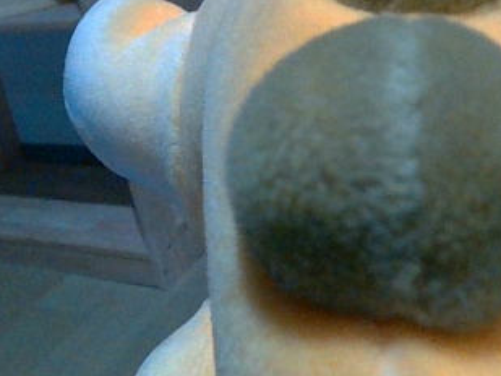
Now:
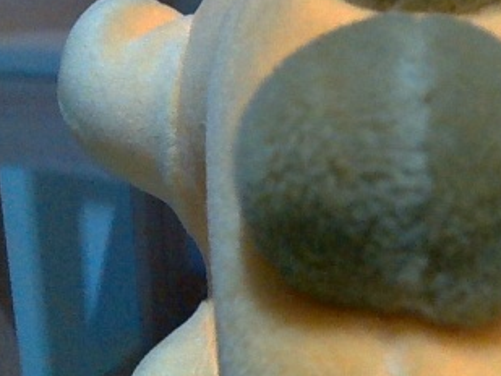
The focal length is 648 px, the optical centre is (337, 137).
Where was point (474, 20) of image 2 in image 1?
moved
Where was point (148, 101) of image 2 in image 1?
moved
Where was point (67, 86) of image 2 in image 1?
moved
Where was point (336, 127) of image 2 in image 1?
moved
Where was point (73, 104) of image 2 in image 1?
moved
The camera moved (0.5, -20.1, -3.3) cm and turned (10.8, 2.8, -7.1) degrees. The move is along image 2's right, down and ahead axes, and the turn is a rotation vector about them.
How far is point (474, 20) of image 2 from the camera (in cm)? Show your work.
Same point in image 1: it moved, so can't triangulate
Estimated depth ≈ 6.4 cm
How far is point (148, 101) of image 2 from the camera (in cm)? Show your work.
Same point in image 1: it moved, so can't triangulate
Estimated depth ≈ 12.7 cm
